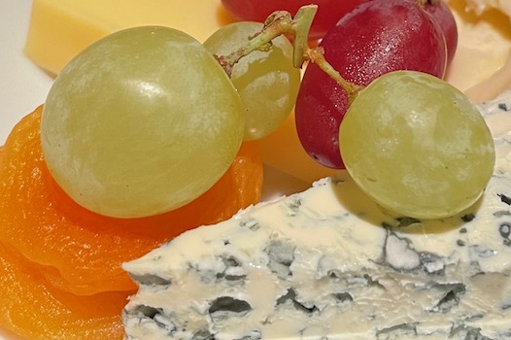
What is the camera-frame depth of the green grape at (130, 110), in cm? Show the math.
Edges: (40, 123), (244, 123)
Physical span across the view ≈ 2.5 cm
Apparent span = 244 - 40 = 204 px
Focal length ≈ 1090 px
Distance = focal length × physical span / apparent span = 1090 × 2.5 / 204 = 13.4 cm
